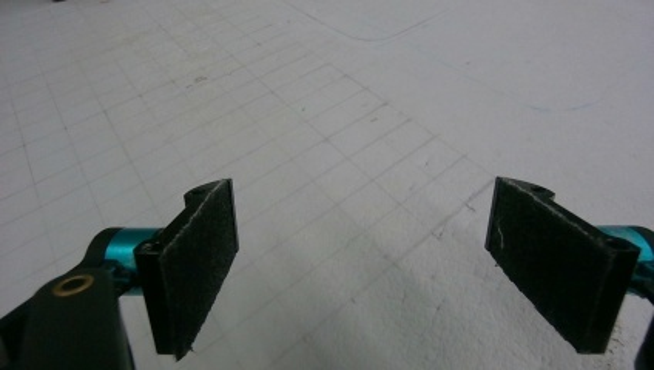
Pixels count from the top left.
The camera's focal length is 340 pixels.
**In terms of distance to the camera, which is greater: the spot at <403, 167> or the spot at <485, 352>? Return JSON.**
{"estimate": "spot at <403, 167>"}

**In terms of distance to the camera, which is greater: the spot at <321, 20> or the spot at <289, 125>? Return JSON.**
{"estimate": "spot at <321, 20>"}

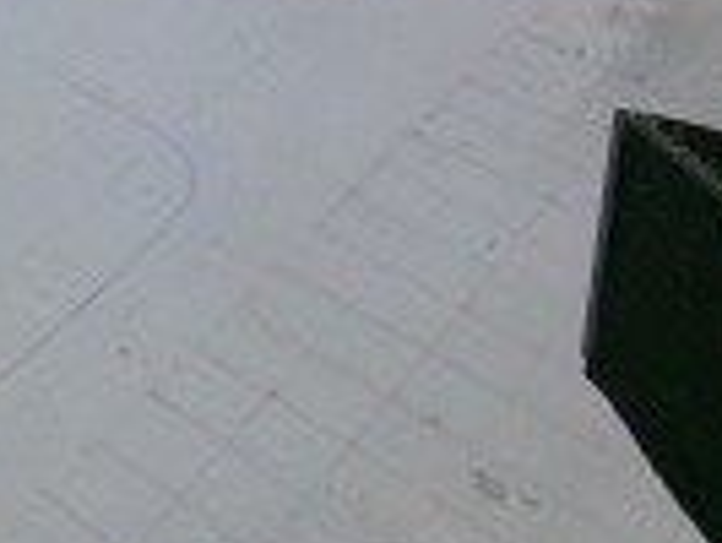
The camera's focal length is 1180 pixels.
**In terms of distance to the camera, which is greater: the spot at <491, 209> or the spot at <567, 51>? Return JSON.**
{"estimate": "spot at <567, 51>"}

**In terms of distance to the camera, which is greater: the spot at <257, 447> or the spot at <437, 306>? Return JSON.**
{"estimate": "spot at <437, 306>"}

